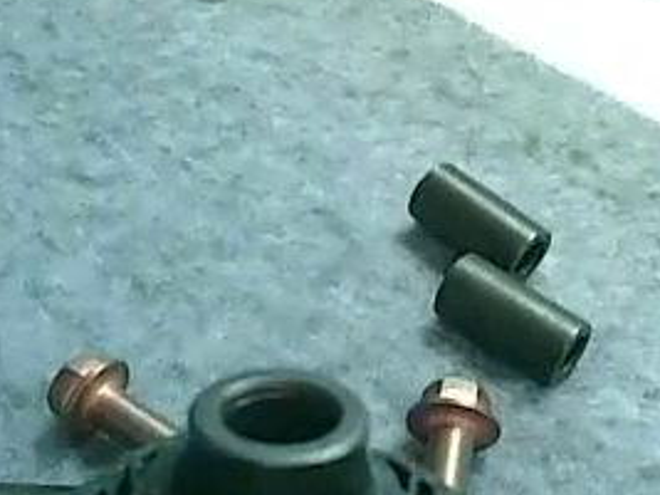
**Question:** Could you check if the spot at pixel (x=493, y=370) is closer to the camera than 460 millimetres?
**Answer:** Yes.

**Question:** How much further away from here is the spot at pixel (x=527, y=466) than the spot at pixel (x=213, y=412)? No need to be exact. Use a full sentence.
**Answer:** The front-to-back separation from the spot at pixel (x=213, y=412) back to the spot at pixel (x=527, y=466) is 135 millimetres.

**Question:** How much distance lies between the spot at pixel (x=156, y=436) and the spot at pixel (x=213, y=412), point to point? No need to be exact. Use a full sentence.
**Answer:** The vector from the spot at pixel (x=156, y=436) to the spot at pixel (x=213, y=412) has a length of 131 millimetres.

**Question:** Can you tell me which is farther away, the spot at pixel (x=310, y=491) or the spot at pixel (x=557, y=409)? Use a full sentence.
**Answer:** Between the spot at pixel (x=310, y=491) and the spot at pixel (x=557, y=409), the greater distance from the camera belongs to the spot at pixel (x=557, y=409).

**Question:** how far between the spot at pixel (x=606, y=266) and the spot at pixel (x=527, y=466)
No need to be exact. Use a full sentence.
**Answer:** The distance from the spot at pixel (x=606, y=266) to the spot at pixel (x=527, y=466) is 68 millimetres.

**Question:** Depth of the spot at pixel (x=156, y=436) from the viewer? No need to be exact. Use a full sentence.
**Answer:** The spot at pixel (x=156, y=436) lies at roughly 236 millimetres from the camera.

